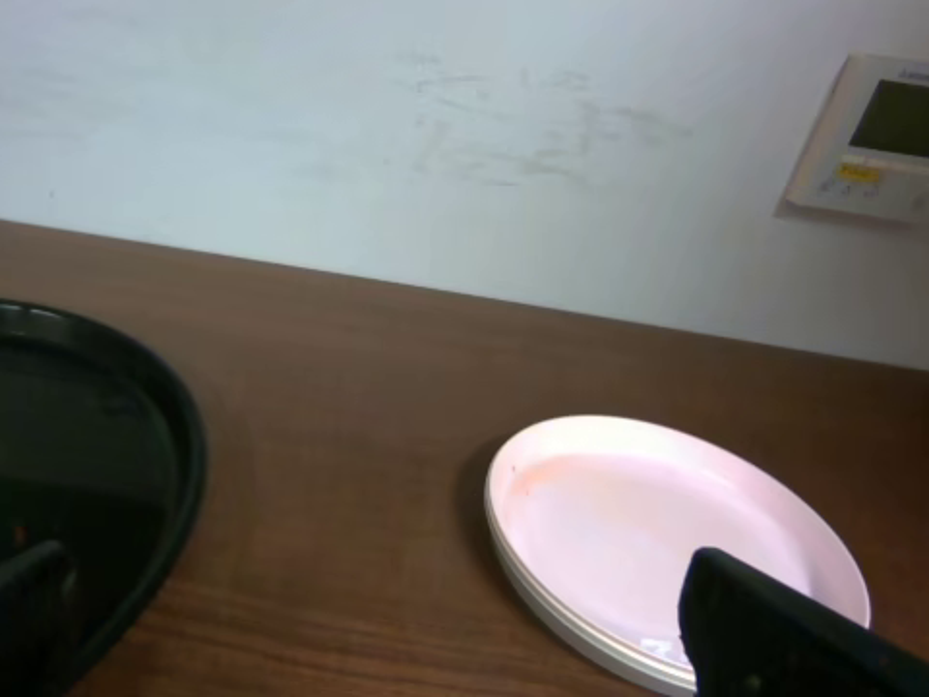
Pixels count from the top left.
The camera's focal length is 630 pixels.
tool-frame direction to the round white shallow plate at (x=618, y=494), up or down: down
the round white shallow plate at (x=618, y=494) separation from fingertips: 33cm
